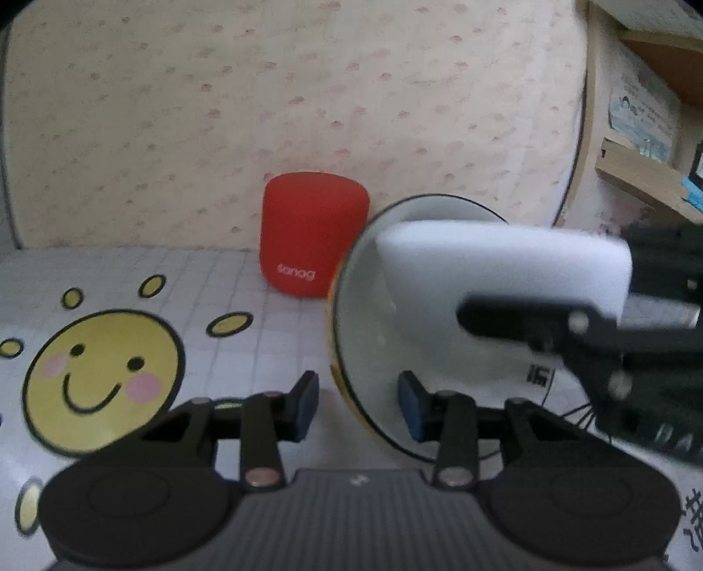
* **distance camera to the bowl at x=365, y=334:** 14.0 centimeters
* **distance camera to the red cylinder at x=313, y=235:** 20.7 centimeters
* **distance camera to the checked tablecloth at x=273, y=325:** 20.8 centimeters
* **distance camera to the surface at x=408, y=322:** 14.7 centimeters
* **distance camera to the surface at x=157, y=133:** 20.5 centimeters
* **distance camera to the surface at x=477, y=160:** 25.8 centimeters
